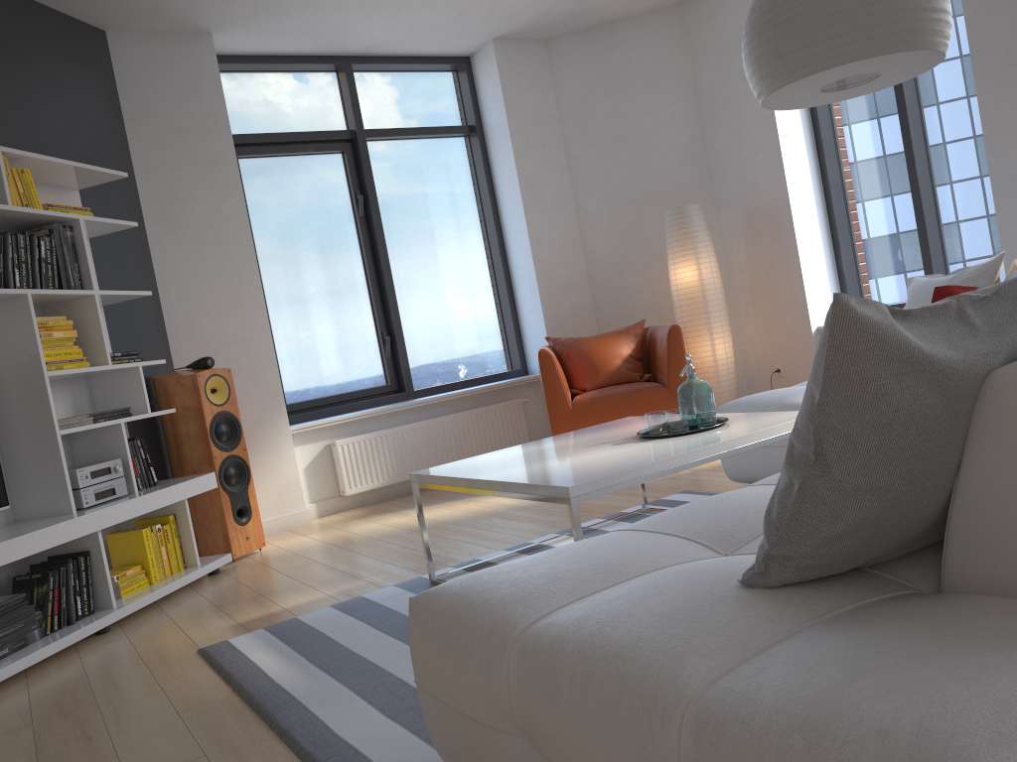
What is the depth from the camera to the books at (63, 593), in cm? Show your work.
Edge pixels: (47, 561), (69, 625)
Real span across the view ≈ 27.4 cm
Apparent span = √((69 - 47)² + (625 - 561)²) = 68 px
Focal length ≈ 880 px
Distance from the camera = focal length × real span / apparent span = 880 × 27.4 / 68 = 354.6 cm
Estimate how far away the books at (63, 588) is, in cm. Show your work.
Edge pixels: (49, 559), (70, 624)
Real span across the view ≈ 27.9 cm
Apparent span = √((70 - 49)² + (624 - 559)²) = 68 px
Distance from the camera = focal length × real span / apparent span = 880 × 27.9 / 68 = 361.1 cm
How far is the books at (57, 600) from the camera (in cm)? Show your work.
Edge pixels: (44, 564), (65, 627)
Real span across the view ≈ 26.4 cm
Apparent span = √((65 - 44)² + (627 - 564)²) = 66 px
Distance from the camera = focal length × real span / apparent span = 880 × 26.4 / 66 = 352.0 cm
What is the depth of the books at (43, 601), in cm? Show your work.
Edge pixels: (45, 567), (45, 633)
Real span across the view ≈ 26.3 cm
Apparent span = 633 - 567 = 66 px
Distance from the camera = focal length × real span / apparent span = 880 × 26.3 / 66 = 350.7 cm
